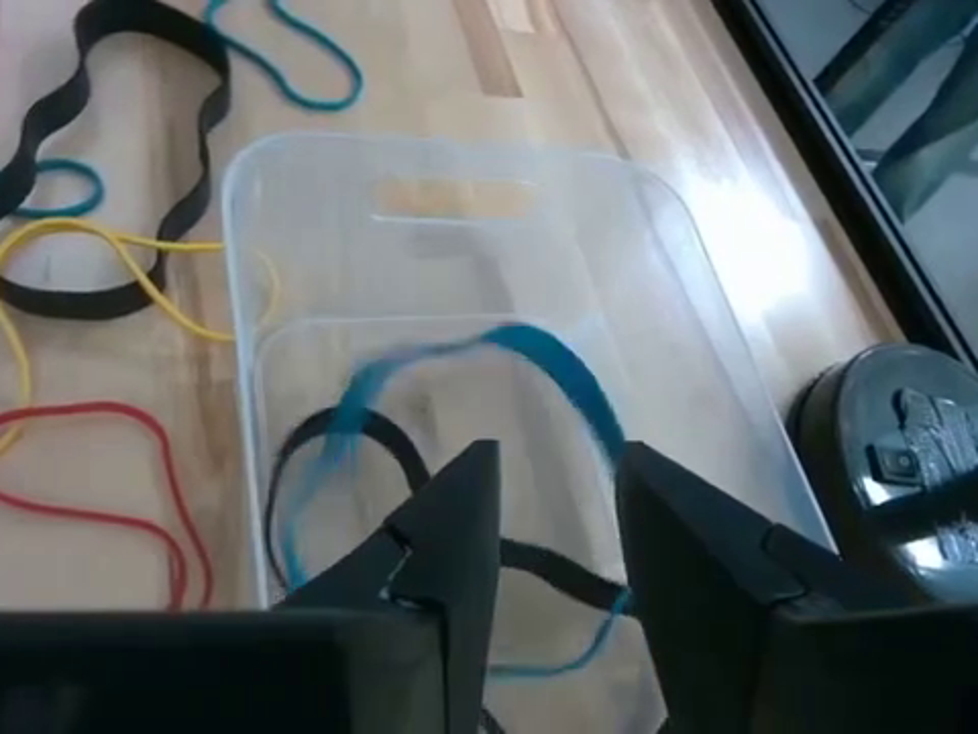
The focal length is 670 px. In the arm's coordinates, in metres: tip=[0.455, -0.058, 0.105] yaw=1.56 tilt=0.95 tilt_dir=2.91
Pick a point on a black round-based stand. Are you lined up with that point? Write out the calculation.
Black round-based stand: at (901, 421)
Where the gripper would land if it went straight down: (430, 614)
Offset right in the picture ≈ 0.189 m
Offset up in the picture ≈ 0.085 m
Picture right, in the arm's axes = (cos(yaw), sin(yaw)) = (cos(1.56), sin(1.56)) = (0.011, 1.000)
Picture up, in the arm's axes = (-sin(yaw), cos(yaw)) = (-1.000, 0.011)
Move = offset right × picture right + offset up × picture up = 0.189 × (0.011, 1.000) + 0.085 × (-1.000, 0.011) = (-0.083, 0.190) m
Target = tip + move = (0.455, -0.058) + (-0.083, 0.190) = (0.372, 0.132) m
Distance to move = √((-0.083)² + 0.190²) = 0.207 m
Lined up (within 0.02 m)? 0.207 ≥ 0.02, so no
